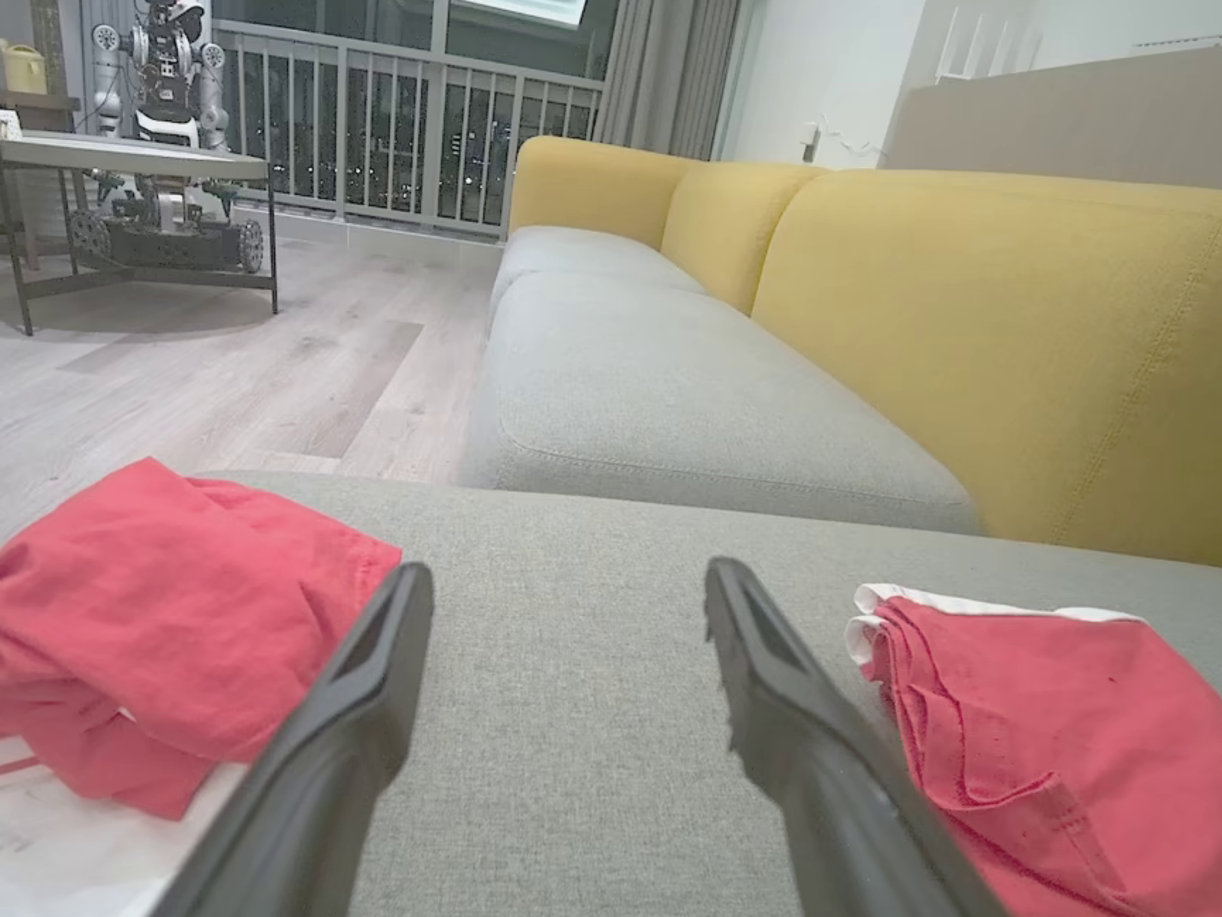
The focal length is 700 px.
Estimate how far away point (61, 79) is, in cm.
235.6
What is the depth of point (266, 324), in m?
1.989
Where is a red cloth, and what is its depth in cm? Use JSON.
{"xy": [127, 652], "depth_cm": 22.0}
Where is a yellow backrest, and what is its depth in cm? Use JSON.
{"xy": [1119, 341], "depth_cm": 63.1}
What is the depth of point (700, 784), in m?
0.273
